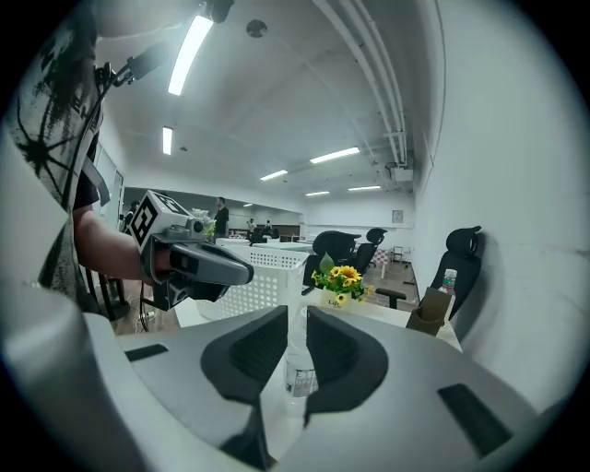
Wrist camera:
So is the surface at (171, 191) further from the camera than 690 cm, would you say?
no
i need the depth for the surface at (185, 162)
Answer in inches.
roughly 142.1 in
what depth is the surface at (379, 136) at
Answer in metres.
roughly 2.818 m
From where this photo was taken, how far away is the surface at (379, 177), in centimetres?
roughly 477.0 cm
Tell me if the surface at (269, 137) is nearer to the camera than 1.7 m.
no
